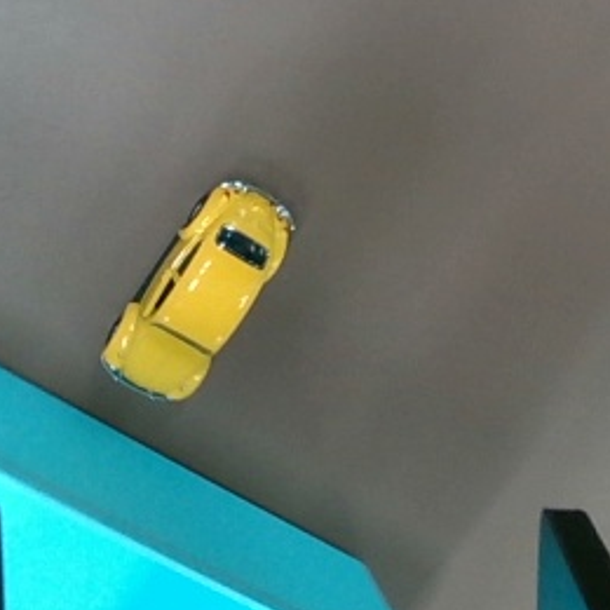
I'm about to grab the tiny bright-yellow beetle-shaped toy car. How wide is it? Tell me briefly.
Roughly 4.4 cm.
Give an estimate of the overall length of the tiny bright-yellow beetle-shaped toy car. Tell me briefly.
Somewhere around 10.0 cm.
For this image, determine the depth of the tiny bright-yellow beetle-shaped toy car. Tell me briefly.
About 37.8 cm from the camera.
